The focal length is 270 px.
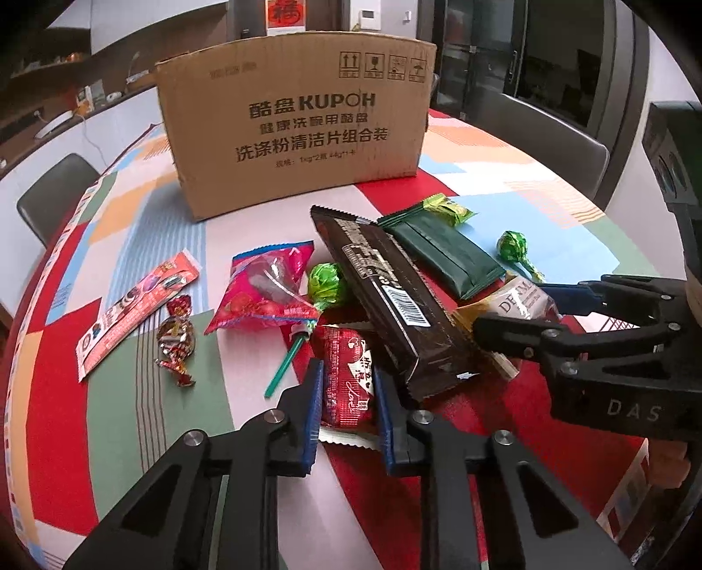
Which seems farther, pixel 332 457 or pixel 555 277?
pixel 555 277

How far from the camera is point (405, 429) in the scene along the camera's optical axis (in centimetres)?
7.5

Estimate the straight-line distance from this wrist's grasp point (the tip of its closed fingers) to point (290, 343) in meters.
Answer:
0.03

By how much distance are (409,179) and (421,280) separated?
0.17 metres

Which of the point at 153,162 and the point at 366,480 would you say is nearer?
the point at 366,480

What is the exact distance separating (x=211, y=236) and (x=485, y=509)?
0.24m

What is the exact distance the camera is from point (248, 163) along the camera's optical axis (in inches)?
7.41

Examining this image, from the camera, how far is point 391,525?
0.08 meters

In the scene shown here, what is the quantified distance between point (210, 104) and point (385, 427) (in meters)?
0.22

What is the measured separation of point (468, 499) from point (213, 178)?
243 mm

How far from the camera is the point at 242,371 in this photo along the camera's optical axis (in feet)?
0.42

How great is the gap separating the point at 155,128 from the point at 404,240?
1.08 m

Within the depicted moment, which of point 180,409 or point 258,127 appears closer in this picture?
point 180,409

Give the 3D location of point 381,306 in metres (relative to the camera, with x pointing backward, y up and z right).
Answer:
(-0.111, -0.003, 0.014)

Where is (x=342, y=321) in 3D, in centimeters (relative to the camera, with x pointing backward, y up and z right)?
(-14.3, -1.2, -0.3)

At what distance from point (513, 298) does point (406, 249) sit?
0.264ft

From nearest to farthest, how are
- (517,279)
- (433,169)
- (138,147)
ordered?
(517,279)
(433,169)
(138,147)

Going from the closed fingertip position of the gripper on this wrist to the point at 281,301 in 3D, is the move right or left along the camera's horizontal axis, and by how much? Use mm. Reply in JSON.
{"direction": "left", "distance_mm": 32}

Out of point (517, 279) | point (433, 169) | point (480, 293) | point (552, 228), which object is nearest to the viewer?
point (517, 279)

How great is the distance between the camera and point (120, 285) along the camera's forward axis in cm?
16.4

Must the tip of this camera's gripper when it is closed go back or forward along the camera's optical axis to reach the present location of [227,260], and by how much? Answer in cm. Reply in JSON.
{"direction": "forward", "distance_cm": 4.9}

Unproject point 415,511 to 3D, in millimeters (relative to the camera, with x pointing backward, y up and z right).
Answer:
(-86, -91, 29)

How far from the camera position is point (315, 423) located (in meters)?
0.08

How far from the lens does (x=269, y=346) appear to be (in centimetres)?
13.7

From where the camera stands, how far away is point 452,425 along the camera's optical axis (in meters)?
0.07

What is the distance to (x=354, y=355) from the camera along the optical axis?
11.3 centimetres

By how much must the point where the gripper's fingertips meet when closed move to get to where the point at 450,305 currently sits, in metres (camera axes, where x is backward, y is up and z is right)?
(-0.025, 0.030, 0.062)
